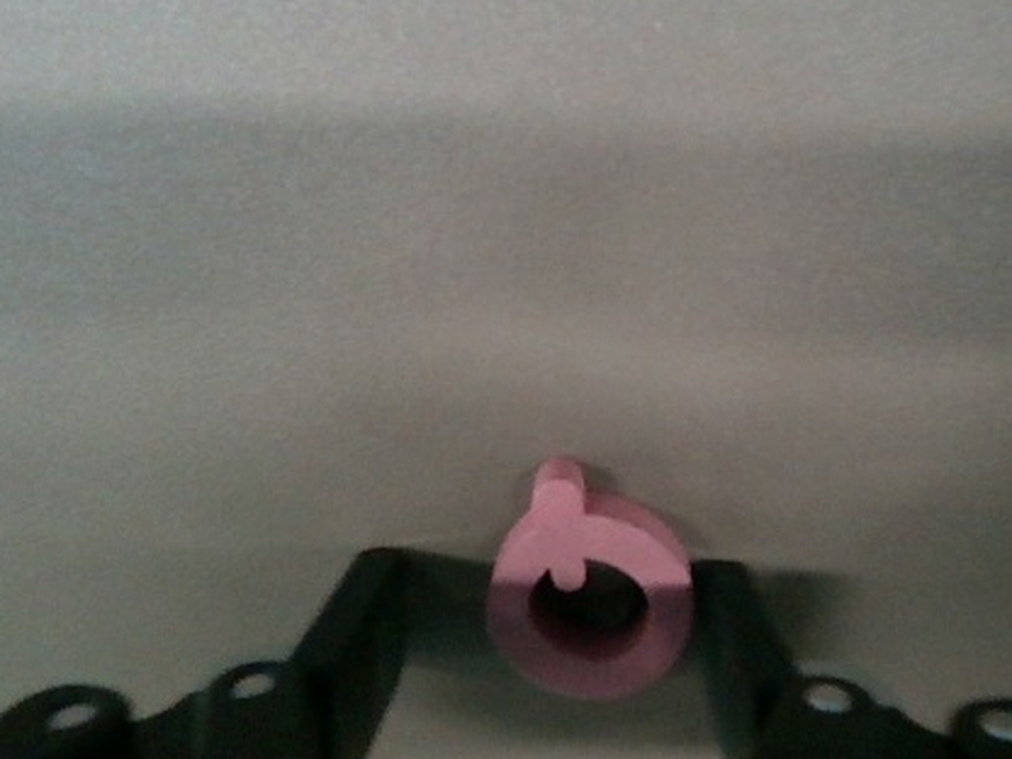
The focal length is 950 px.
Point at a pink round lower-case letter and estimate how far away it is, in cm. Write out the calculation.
Pixel: (631, 645)
Opposite edges: (500, 545), (687, 639)
Span in the image = sqrt((687 - 500)**2 + (639 - 545)**2) = 209 px
Real span ~ 3.2 cm
Depth = focal length * real span / span in the image = 950 * 3.2 / 209 = 14.5 cm
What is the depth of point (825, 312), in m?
0.137
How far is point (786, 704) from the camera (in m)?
0.113
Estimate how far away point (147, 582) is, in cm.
15.4
